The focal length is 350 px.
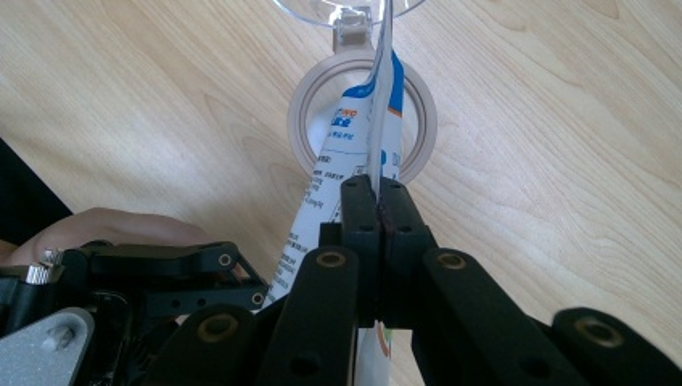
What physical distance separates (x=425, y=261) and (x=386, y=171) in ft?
0.22

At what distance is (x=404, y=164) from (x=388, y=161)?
0.05 meters

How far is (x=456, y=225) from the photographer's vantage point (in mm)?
277

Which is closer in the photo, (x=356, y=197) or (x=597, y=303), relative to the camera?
(x=356, y=197)

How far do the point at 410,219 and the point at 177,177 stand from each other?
0.782ft

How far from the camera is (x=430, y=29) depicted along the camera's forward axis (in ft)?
0.91

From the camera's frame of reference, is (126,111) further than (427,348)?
Yes

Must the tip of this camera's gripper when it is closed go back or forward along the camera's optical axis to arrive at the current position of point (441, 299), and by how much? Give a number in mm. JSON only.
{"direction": "back", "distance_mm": 48}

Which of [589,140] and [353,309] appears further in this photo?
[589,140]

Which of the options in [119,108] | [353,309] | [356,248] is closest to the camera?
[353,309]

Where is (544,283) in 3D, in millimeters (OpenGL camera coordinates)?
(163, -73, -277)

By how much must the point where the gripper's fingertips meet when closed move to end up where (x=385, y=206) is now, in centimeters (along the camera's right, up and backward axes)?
(0.3, 0.3, 1.8)

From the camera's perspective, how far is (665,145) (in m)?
0.28

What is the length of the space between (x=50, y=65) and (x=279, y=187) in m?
0.20

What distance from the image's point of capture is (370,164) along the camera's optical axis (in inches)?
5.32

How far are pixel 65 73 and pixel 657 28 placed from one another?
0.47 meters

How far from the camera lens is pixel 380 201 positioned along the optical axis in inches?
3.97

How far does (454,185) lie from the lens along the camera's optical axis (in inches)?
10.91

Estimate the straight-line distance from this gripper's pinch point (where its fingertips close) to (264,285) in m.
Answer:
0.07

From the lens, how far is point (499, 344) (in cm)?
5.2

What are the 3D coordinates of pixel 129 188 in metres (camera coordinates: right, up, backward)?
(-0.166, 0.003, -0.274)

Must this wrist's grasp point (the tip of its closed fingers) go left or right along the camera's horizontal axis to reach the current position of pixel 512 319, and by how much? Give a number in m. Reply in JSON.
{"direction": "right", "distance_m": 0.020}

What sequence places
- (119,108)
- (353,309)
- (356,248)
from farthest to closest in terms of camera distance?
(119,108)
(356,248)
(353,309)

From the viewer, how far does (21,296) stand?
112 millimetres

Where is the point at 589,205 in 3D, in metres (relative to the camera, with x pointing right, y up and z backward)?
(0.200, -0.010, -0.278)

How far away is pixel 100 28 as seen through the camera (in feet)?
0.90

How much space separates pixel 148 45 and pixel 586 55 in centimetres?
35.0
